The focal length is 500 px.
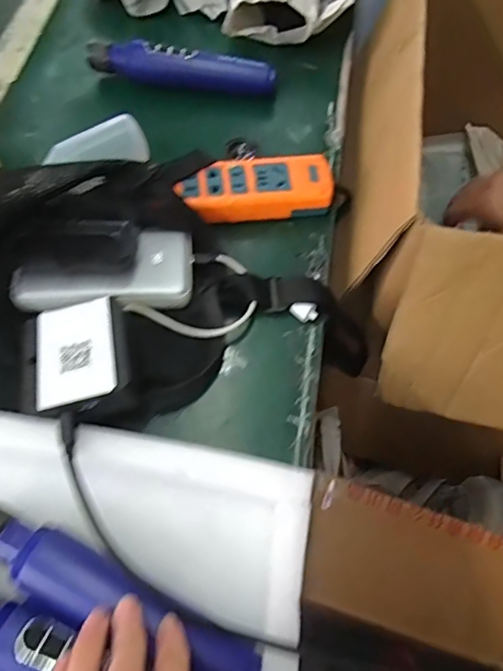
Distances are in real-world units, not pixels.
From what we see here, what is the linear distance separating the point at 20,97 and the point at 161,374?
358 mm

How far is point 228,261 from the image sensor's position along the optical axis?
1.395ft

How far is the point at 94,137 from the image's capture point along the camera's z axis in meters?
0.449

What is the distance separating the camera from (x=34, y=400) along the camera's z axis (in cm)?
33.0

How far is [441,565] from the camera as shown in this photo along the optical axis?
1.539 ft

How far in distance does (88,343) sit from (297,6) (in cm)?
42.4

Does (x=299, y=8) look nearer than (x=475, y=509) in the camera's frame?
Yes

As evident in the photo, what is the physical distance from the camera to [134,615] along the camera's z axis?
270 millimetres

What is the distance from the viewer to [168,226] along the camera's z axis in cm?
41.4

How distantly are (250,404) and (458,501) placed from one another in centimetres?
39.8

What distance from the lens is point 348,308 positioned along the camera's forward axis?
1.618 feet

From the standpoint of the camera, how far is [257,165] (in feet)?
1.484

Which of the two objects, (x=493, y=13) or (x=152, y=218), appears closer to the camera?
(x=152, y=218)

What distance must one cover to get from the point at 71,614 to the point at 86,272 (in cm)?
23.2

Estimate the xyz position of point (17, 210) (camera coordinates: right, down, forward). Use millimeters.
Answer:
(-194, -103, 414)

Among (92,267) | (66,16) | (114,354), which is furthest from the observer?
(66,16)

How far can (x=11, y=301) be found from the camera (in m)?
0.396

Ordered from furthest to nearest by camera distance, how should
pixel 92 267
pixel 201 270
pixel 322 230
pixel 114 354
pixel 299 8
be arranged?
pixel 299 8 > pixel 322 230 > pixel 201 270 > pixel 92 267 > pixel 114 354

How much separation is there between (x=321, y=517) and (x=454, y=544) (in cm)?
12.7

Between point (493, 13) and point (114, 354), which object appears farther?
point (493, 13)

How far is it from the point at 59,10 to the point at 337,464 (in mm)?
625

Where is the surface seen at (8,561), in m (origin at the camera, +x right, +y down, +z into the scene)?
(-0.144, 0.134, 0.296)

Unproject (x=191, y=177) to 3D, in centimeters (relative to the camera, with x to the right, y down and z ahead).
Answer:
(-5.3, -14.0, 44.5)
